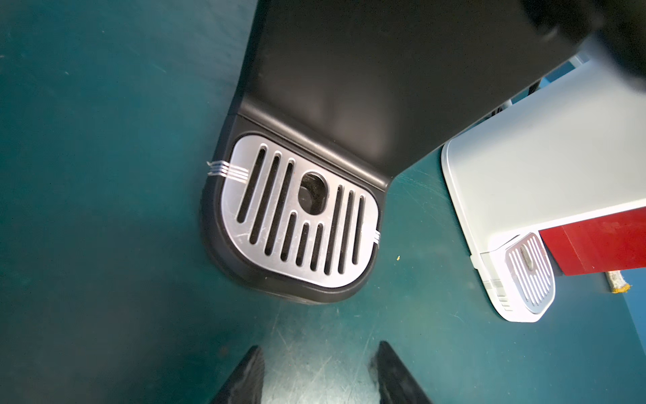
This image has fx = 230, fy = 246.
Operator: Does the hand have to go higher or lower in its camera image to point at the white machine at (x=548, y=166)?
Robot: Up.
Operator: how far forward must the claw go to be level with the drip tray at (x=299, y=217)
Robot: 2.2 in.
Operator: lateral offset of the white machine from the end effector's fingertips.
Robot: 6.8 in right.
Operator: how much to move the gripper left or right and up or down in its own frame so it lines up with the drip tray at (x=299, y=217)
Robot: 0.5 in left and 0.9 in up.
